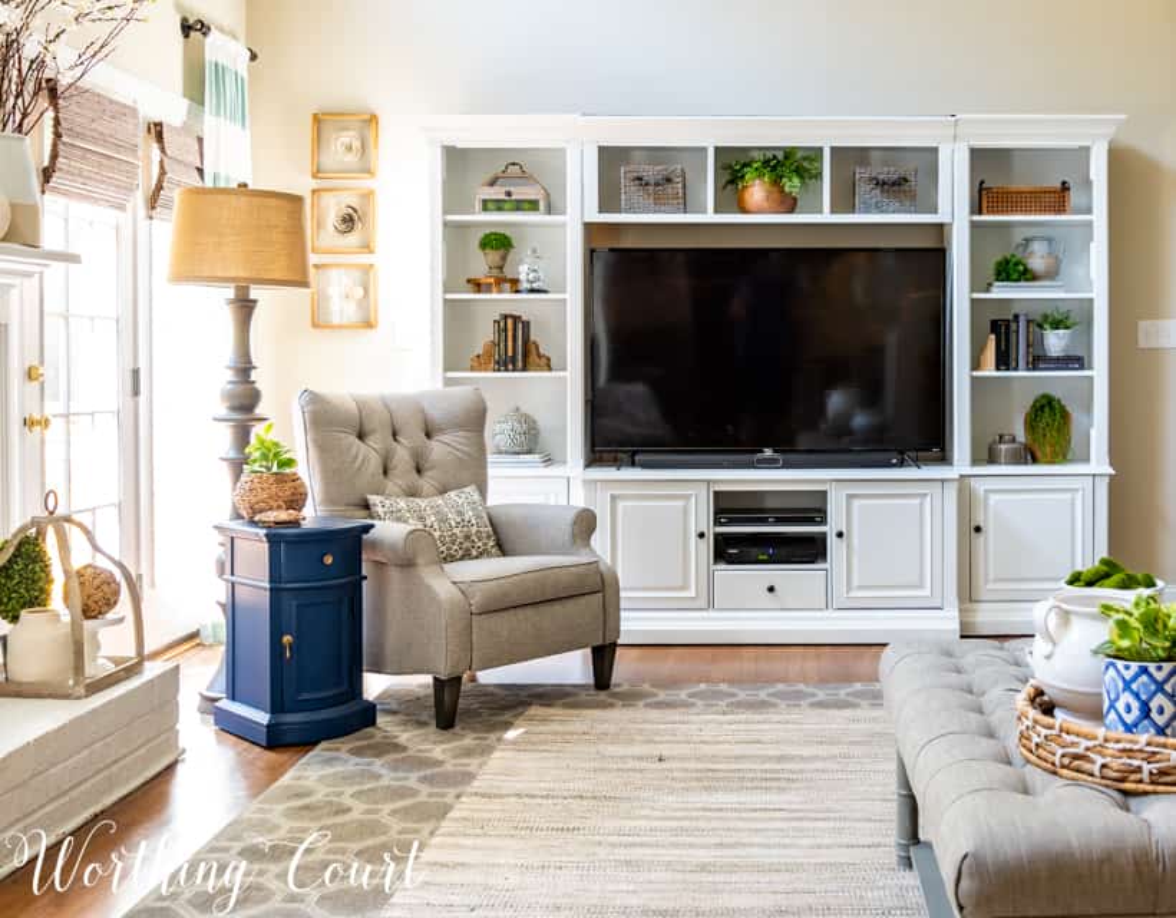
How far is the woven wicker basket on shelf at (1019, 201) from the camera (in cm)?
546.1
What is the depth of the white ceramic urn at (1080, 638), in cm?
204.7
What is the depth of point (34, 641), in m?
3.17
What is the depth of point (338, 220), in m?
5.89
